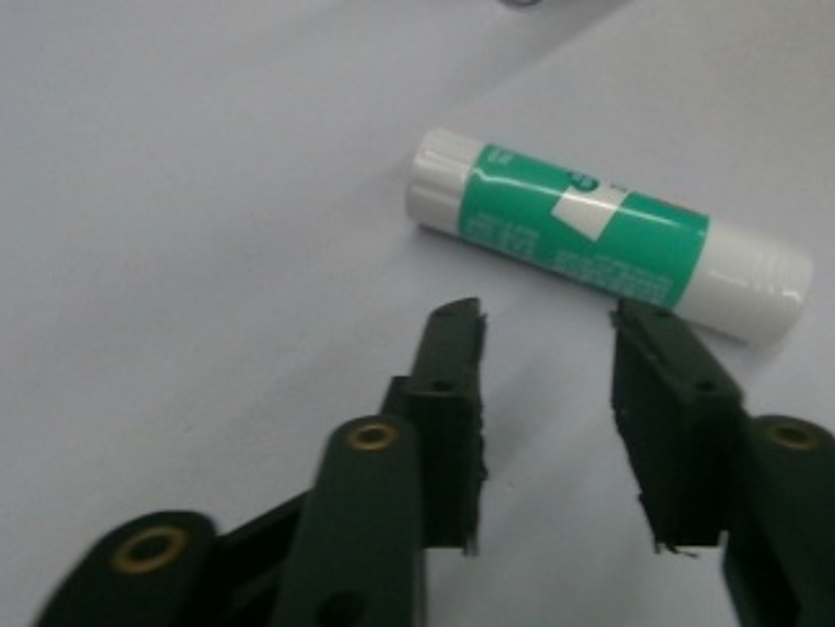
### Find the true width of the glue stick. Tell me briefly.
Around 0.025 m across.

### Please estimate the real-world length of the glue stick, taking its longest visible dimension. Tell me briefly.
Around 0.098 m long.

